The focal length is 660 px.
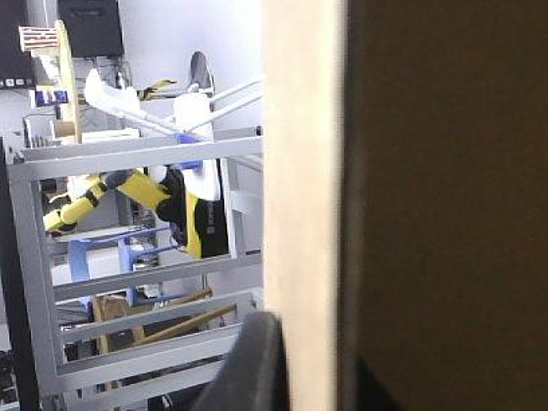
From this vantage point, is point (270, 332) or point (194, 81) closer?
point (270, 332)

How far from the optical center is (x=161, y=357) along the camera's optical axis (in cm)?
234.8

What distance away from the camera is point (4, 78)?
225.92 inches

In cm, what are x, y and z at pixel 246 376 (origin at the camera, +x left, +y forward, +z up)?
(0.4, 9.3, -2.4)

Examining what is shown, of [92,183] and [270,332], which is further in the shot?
[92,183]

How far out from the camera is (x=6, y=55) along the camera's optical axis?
5721mm

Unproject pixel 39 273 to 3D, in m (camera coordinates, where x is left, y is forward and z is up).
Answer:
(0.751, 2.162, -0.217)

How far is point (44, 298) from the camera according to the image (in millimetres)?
2165

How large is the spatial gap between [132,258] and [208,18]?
2.21 metres

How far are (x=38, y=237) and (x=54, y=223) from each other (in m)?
3.95

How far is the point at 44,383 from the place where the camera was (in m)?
2.18

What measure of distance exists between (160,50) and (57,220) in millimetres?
1784

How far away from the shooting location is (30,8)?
5782 millimetres

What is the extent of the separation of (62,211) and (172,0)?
2.16 meters

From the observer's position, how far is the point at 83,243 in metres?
5.93

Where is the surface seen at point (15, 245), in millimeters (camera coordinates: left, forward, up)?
(813, 2120, -124)

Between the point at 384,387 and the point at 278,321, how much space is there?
0.03 m

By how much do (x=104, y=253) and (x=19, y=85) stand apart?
163.6 centimetres

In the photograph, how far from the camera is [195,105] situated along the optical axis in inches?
149.31

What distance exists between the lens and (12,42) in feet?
18.80
